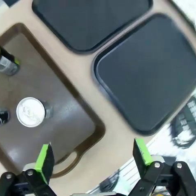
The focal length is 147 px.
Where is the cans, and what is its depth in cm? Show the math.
Location: (32, 112)
Opposite edges: (31, 97), (31, 127)
Size in pixels = 127 - 97 = 30 px
Physical size ≈ 5.2 cm
Depth = focal length × physical size / size in pixels = 147 × 5.2 / 30 = 25.5 cm
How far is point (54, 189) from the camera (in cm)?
36.5
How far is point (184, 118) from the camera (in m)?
0.560
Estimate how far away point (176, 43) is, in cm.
39.7
